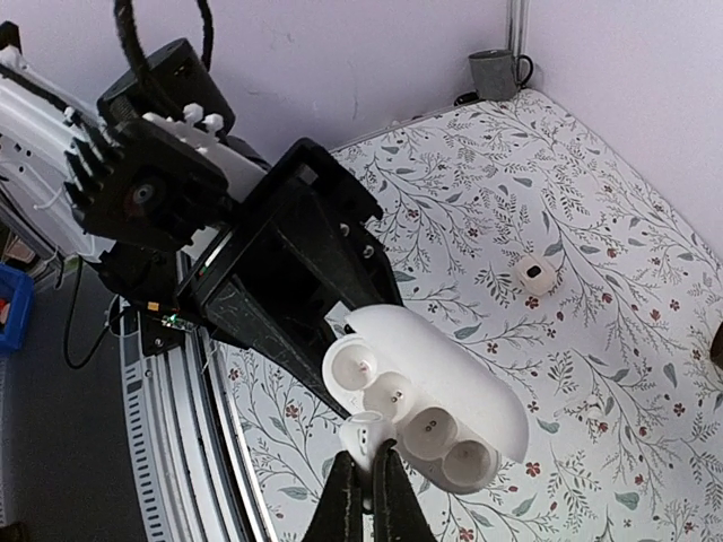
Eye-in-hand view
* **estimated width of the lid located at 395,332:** 1.5 cm.
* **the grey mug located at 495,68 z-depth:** 62.4 cm.
